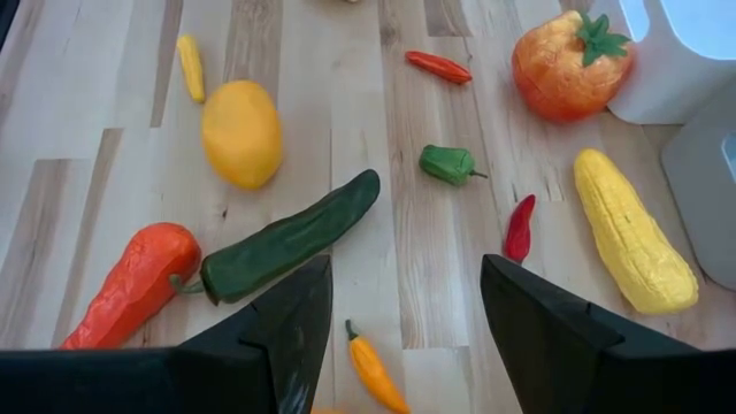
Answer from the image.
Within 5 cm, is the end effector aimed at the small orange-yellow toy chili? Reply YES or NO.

NO

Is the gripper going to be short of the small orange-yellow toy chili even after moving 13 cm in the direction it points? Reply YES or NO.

NO

